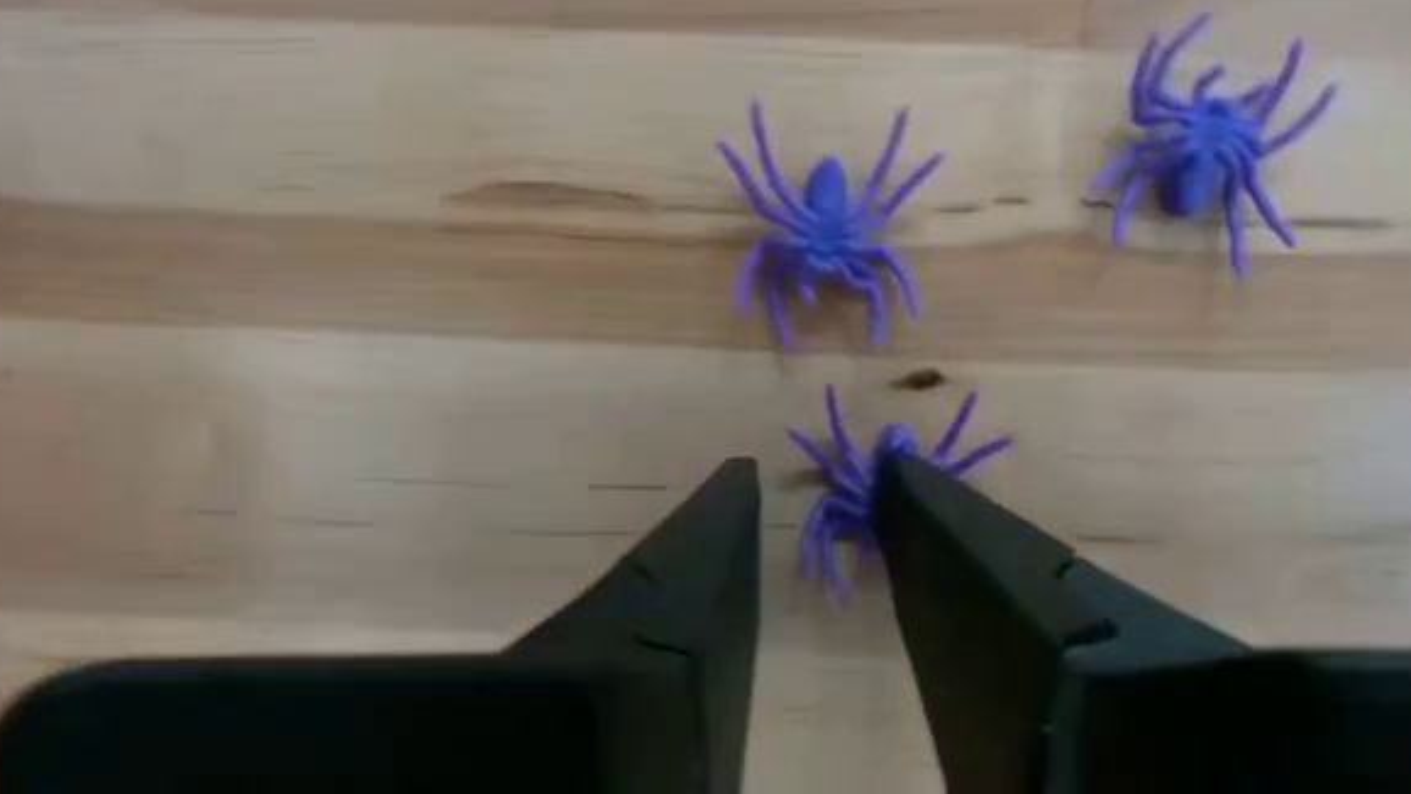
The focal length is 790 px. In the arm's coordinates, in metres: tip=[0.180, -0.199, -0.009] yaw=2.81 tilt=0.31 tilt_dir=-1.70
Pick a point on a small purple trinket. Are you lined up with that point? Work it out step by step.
Small purple trinket: pixel (838, 521)
Going straight down, the gripper lands at: (834, 479)
Gap right in the image ≈ 0.001 m
Gap up in the image ≈ -0.006 m
Image right, in the arm's axes = (cos(yaw), sin(yaw)) = (cos(2.81), sin(2.81)) = (-0.946, 0.326)
Image up, in the arm's axes = (-sin(yaw), cos(yaw)) = (-0.326, -0.946)
Move = gap right * image right + gap up * image up = 0.001 * (-0.946, 0.326) + (-0.006) * (-0.326, -0.946) = (0.001, 0.006) m
Goal = tip + move = (0.180, -0.199) + (0.001, 0.006) = (0.181, -0.193) m
Distance to move = sqrt(0.001^2 + 0.006^2) = 0.006 m
Lined up (within 0.02 m)? 0.006 < 0.02, so yes
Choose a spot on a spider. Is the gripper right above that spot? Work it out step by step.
Spider: pixel (1202, 147)
Going straight down, the gripper lands at: (834, 479)
Gap right in the image ≈ 0.051 m
Gap up in the image ≈ 0.047 m
Image right, in the arm's axes = (cos(yaw), sin(yaw)) = (cos(2.81), sin(2.81)) = (-0.946, 0.326)
Image up, in the arm's axes = (-sin(yaw), cos(yaw)) = (-0.326, -0.946)
Move = gap right * image right + gap up * image up = 0.051 * (-0.946, 0.326) + 0.047 * (-0.326, -0.946) = (-0.064, -0.028) m
Goal = tip + move = (0.180, -0.199) + (-0.064, -0.028) = (0.116, -0.227) m
Distance to move = sqrt((-0.064)^2 + (-0.028)^2) = 0.070 m
Lined up (within 0.02 m)? 0.070 >= 0.02, so no
